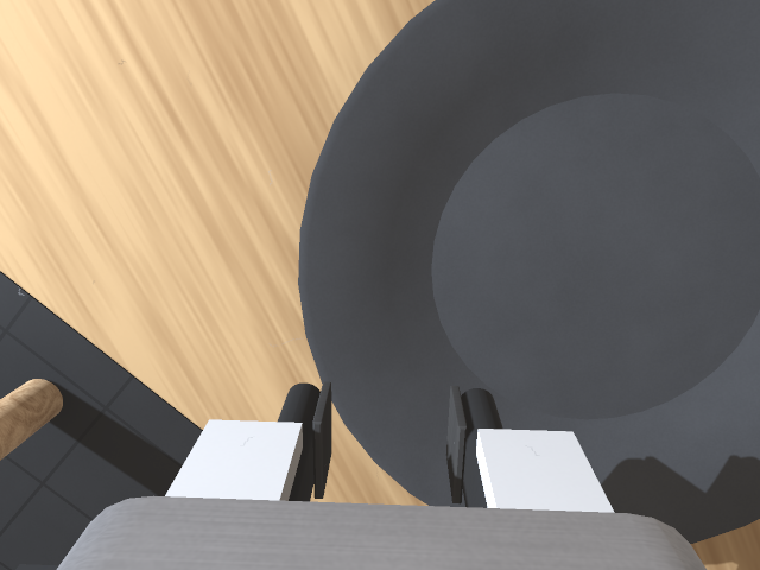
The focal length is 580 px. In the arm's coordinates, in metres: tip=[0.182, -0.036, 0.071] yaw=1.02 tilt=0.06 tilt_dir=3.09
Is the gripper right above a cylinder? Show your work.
Cylinder: at (26, 412)
Going straight down, the gripper lands at: (397, 332)
Offset right in the image ≈ -0.132 m
Offset up in the image ≈ -0.032 m
Image right, in the arm's axes = (cos(yaw), sin(yaw)) = (cos(1.02), sin(1.02)) = (0.523, 0.852)
Image up, in the arm's axes = (-sin(yaw), cos(yaw)) = (-0.852, 0.523)
Move = offset right × image right + offset up × image up = -0.132 × (0.523, 0.852) + (-0.032) × (-0.852, 0.523) = (-0.042, -0.129) m
New position = tip + move = (0.182, -0.036) + (-0.042, -0.129) = (0.140, -0.165) m
Length of the move = √((-0.042)² + (-0.129)²) = 0.136 m
Lined up (within 0.02 m)? 0.136 ≥ 0.02, so no
